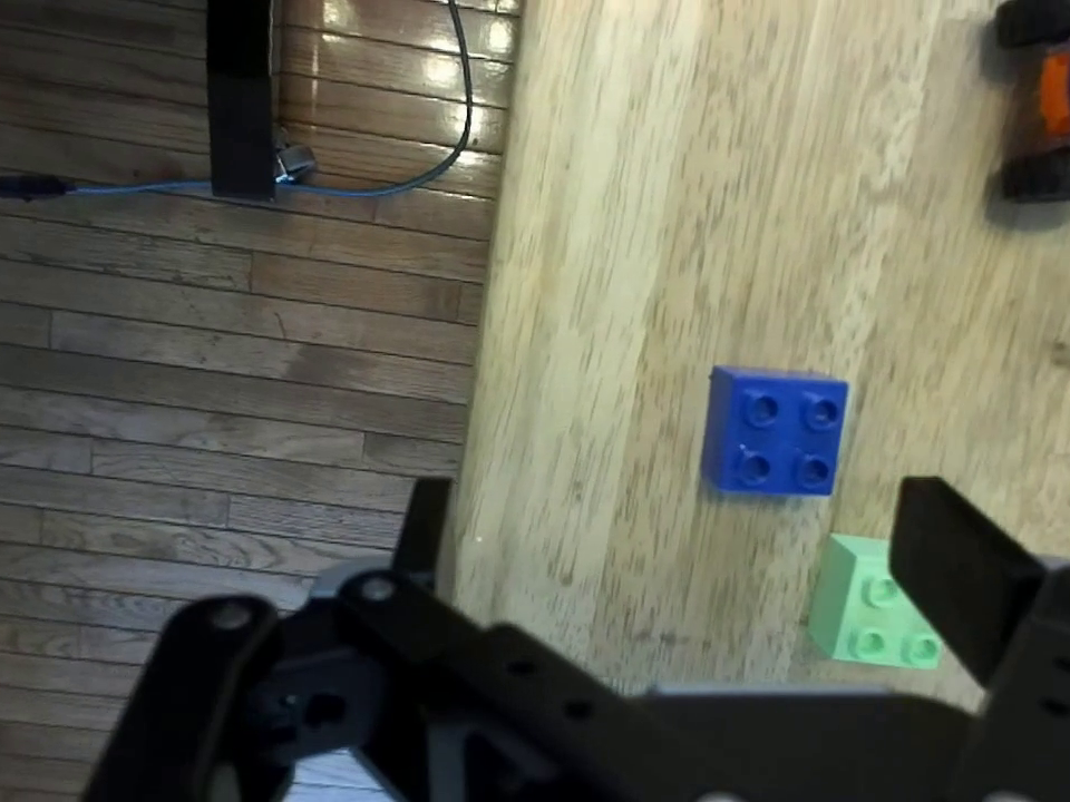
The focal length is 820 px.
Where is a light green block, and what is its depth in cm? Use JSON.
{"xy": [872, 631], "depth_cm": 22.5}
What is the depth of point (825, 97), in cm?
22.1
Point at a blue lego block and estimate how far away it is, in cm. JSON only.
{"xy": [772, 410], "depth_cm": 21.7}
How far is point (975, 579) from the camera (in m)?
0.13
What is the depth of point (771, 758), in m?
0.09
